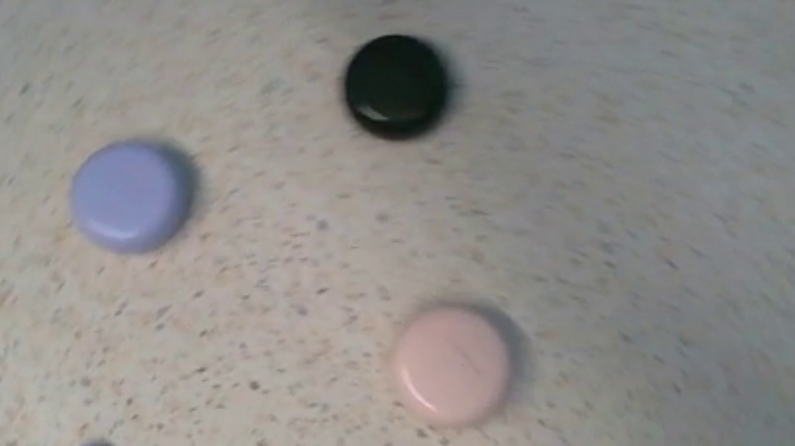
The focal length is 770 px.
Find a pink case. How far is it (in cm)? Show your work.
Position in the image: (455, 364)
Edge pixels: (425, 311), (481, 423)
Apparent size = √((481 − 425)² + (423 − 311)²) = 125 px
Actual size ≈ 4.8 cm
Distance = focal length × actual size / apparent size = 770 × 4.8 / 125 = 29.6 cm
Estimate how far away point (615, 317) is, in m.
0.323
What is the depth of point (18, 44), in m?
0.365
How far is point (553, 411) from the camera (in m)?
0.312
